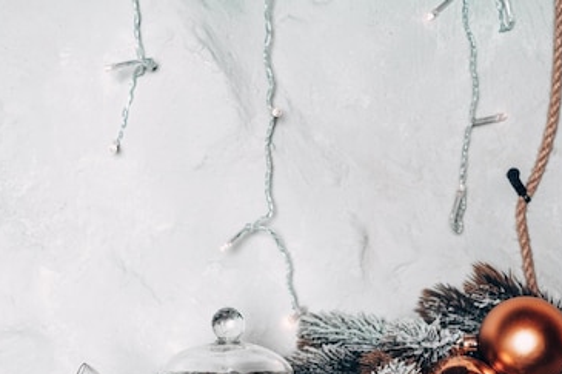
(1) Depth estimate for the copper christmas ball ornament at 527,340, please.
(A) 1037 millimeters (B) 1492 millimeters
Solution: A
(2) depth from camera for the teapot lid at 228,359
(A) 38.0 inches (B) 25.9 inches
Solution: A
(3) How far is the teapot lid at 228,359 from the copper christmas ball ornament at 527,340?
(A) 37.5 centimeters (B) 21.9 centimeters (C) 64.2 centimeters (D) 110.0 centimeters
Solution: B
